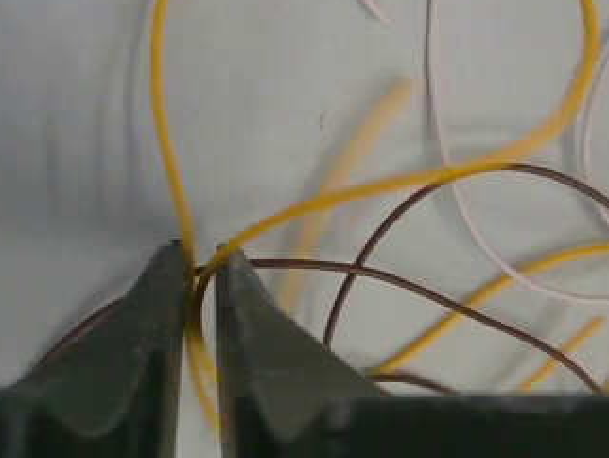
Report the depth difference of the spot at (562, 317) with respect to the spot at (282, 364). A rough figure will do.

11 cm.

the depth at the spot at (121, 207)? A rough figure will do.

15 cm.

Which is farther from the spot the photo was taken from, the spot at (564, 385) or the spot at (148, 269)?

The spot at (564, 385).

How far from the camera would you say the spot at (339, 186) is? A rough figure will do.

17 cm.

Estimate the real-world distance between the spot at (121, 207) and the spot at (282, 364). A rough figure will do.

8 cm.

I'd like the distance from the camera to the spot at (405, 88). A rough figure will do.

17 cm.

